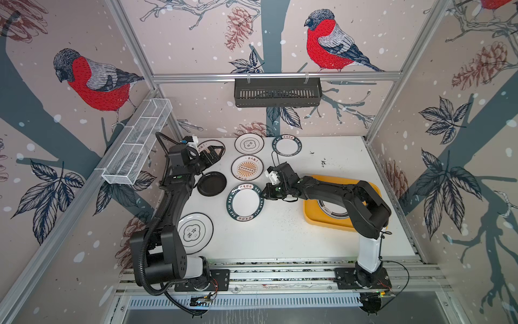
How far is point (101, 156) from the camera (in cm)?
67.6
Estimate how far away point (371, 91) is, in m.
1.024
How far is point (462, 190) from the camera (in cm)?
65.9
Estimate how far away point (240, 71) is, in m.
0.951
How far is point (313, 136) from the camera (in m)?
1.240
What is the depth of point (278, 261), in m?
0.808
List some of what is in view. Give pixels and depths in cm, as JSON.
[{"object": "small black plate", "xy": [211, 184], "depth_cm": 100.3}, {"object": "dark green rim plate back", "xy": [286, 145], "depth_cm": 118.9}]
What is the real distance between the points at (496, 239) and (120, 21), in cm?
144.3
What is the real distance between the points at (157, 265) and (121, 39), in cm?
85.4
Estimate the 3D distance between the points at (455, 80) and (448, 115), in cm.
11.6
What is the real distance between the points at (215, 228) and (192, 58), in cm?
77.0
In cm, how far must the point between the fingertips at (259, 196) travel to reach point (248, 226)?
14.2
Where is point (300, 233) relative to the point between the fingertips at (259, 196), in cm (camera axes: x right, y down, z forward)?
17.9, 15.4, -4.2
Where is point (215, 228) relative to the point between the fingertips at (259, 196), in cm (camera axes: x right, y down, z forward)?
-19.8, 13.7, -2.5
